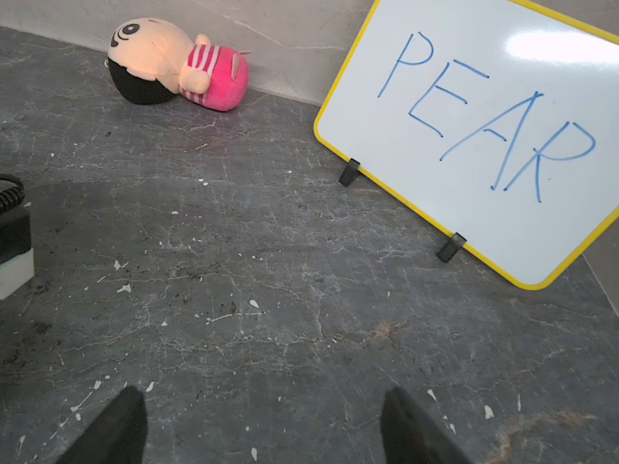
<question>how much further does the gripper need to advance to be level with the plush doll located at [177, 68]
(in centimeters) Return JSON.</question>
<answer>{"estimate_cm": 39.8}</answer>
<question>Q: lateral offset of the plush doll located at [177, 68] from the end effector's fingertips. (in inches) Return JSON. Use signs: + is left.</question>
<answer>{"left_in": 4.7}</answer>
